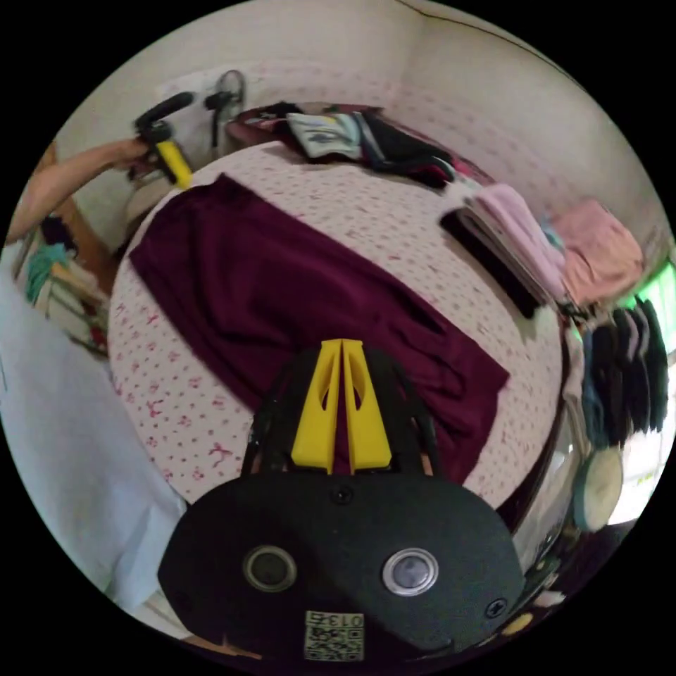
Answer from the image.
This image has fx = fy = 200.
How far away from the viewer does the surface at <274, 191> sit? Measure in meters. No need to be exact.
0.39 m
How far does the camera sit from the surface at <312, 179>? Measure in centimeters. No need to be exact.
44 cm
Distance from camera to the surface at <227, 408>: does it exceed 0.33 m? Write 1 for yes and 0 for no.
0
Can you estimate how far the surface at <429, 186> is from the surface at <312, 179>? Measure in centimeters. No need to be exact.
45 cm
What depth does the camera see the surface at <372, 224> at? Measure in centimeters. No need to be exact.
40 cm
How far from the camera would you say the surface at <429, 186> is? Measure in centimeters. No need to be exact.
55 cm
